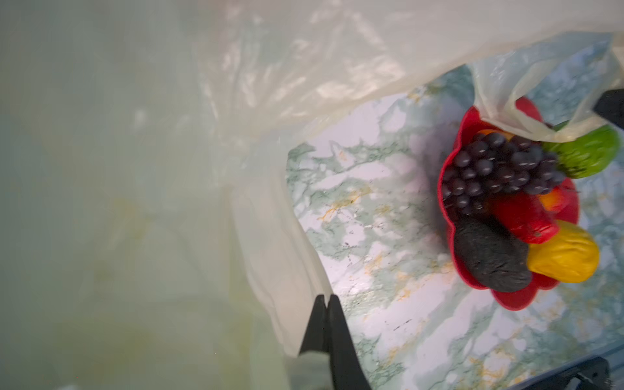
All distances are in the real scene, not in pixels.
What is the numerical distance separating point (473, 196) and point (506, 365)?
0.868 ft

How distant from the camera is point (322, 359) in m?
0.06

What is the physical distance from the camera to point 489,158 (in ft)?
0.83

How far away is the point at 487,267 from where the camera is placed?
0.24m

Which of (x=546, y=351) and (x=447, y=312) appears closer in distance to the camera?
(x=447, y=312)

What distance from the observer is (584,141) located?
10.27 inches

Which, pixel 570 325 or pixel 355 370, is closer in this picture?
pixel 355 370

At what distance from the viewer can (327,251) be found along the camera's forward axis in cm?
25.1

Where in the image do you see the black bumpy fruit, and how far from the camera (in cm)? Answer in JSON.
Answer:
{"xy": [489, 256], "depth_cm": 23.5}

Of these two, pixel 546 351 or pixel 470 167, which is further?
pixel 546 351

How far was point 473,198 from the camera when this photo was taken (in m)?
0.27

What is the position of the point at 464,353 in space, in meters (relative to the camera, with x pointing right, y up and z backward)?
(0.192, -0.225, -0.304)

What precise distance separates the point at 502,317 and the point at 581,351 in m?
0.21

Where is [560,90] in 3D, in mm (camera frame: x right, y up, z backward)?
(433, 156, -402)

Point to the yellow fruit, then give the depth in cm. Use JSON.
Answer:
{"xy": [563, 258], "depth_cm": 25.8}

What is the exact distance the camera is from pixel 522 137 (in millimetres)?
254

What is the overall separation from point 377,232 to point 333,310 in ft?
0.66

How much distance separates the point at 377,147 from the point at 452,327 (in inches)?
9.96

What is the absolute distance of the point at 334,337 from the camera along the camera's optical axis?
6.9cm
